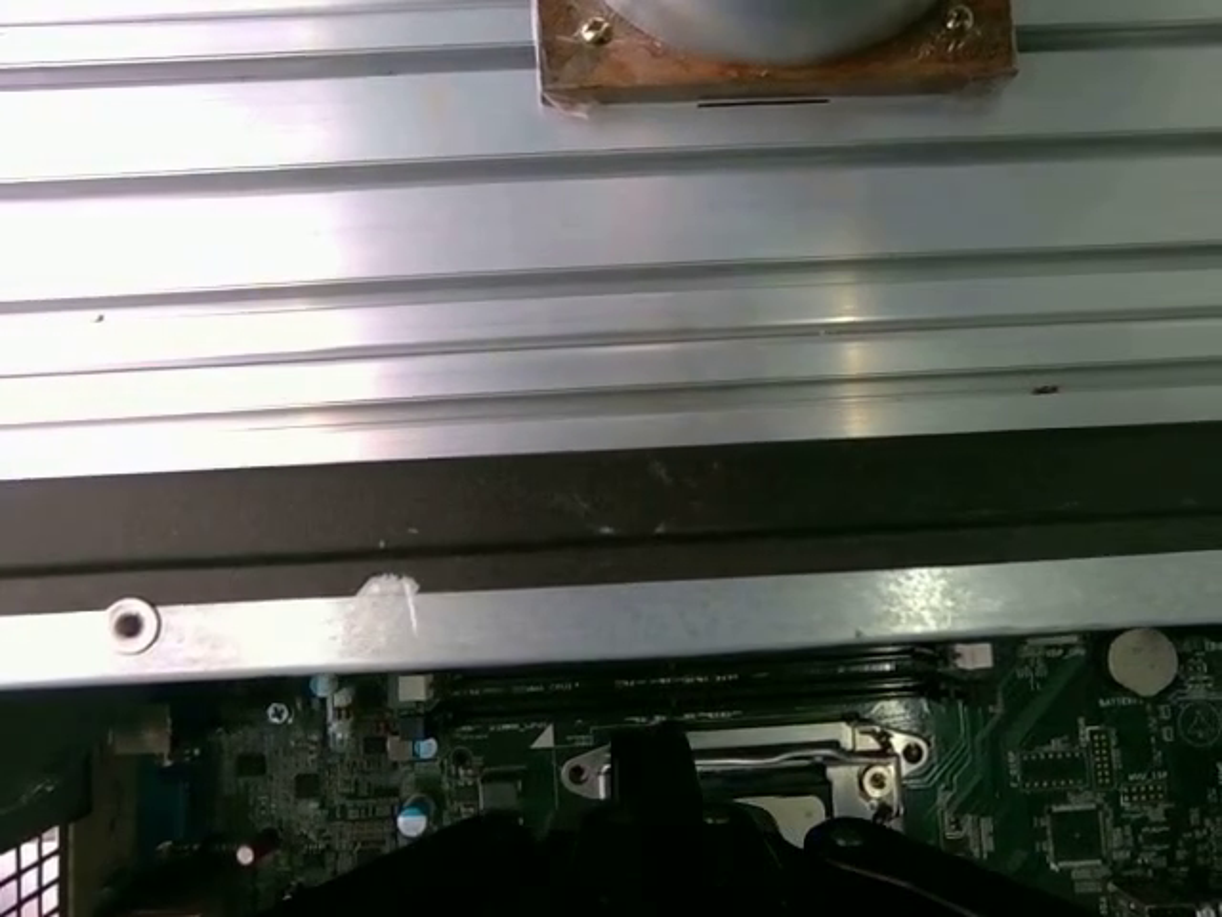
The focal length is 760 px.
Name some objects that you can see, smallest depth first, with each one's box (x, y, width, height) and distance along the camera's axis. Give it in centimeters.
1. black RAM slot: [433, 648, 529, 78]; 21.2 cm
2. green computer motherboard: [147, 630, 1075, 283]; 21.3 cm

